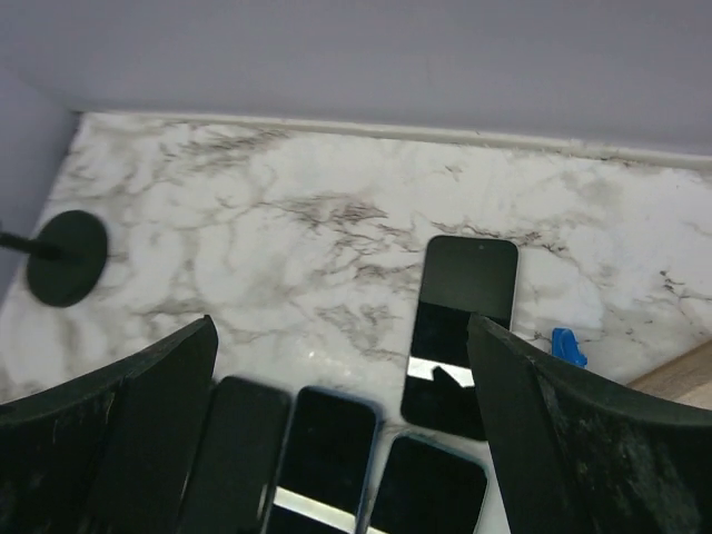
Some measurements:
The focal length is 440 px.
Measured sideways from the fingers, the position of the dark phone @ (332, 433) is 1.4 centimeters left.
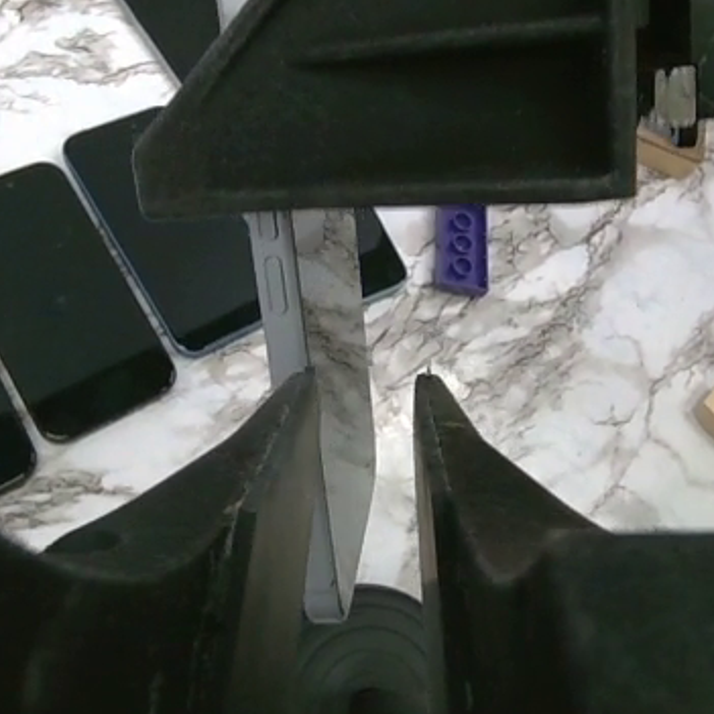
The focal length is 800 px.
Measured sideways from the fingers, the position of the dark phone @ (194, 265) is 10.6 centimeters left.
